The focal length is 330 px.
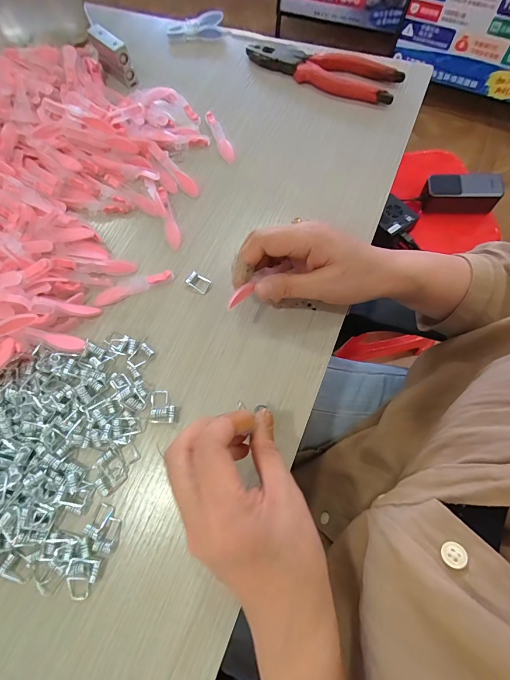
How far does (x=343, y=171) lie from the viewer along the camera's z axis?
35.3 centimetres

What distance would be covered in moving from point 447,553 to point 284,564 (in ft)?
0.27

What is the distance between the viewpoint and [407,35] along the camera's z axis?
4.209 feet

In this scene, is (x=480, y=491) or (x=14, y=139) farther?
(x=14, y=139)

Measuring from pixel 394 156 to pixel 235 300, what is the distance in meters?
0.25

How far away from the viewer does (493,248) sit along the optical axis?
0.996ft

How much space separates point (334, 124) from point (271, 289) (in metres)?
0.24

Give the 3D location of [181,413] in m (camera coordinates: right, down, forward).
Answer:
(-0.061, 0.061, 0.272)

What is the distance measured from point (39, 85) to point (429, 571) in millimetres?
585

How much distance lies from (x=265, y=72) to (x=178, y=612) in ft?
1.81

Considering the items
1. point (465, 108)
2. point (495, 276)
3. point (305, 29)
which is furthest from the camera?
point (305, 29)

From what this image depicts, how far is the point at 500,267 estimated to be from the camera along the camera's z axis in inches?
11.17

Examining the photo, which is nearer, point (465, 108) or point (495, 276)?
point (495, 276)

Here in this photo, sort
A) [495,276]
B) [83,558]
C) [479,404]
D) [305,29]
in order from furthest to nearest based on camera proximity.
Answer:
[305,29], [495,276], [83,558], [479,404]

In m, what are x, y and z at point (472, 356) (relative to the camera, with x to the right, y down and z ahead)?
(0.198, 0.015, 0.298)

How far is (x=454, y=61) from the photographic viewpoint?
1283 millimetres

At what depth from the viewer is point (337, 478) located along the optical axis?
0.33m

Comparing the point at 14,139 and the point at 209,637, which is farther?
the point at 14,139

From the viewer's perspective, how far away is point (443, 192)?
0.60 meters

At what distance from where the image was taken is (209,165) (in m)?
0.36

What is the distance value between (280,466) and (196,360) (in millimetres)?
125

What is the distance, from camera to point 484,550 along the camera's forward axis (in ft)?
0.53

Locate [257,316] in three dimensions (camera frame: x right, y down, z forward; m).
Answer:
(0.002, -0.021, 0.296)
